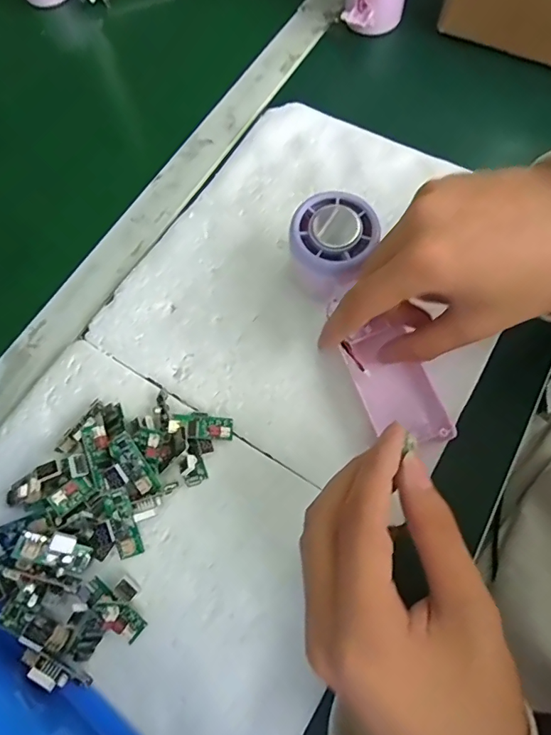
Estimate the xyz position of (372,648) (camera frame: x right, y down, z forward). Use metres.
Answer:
(0.034, 0.099, 0.172)

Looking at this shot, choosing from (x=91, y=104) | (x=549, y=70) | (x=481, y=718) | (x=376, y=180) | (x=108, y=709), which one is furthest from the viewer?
(x=91, y=104)

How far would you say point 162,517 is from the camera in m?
0.281

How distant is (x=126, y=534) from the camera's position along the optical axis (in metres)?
0.270

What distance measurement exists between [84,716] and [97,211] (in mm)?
800

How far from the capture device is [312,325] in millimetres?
315

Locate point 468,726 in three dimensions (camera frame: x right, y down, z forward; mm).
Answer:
(67, 125, 172)

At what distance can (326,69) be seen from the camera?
0.465m

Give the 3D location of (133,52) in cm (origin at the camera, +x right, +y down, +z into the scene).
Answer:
(-24.5, -54.3, 76.7)

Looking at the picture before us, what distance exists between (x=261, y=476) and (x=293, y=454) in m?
0.024

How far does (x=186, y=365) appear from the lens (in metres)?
0.318

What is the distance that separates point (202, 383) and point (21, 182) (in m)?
0.690

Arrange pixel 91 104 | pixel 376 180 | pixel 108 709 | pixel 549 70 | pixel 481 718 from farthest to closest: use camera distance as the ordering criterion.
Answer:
1. pixel 91 104
2. pixel 549 70
3. pixel 376 180
4. pixel 108 709
5. pixel 481 718

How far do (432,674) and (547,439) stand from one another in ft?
1.029

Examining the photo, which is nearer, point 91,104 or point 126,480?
point 126,480

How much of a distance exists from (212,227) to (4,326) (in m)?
0.583

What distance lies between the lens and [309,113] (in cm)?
38.8

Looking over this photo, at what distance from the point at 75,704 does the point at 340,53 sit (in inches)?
21.86

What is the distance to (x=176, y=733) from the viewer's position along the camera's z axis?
24.5 centimetres

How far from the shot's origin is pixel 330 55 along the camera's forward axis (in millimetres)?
457

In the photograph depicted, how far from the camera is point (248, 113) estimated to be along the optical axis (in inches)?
16.22

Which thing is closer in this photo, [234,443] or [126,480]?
[126,480]

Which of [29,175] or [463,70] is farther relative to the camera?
[29,175]
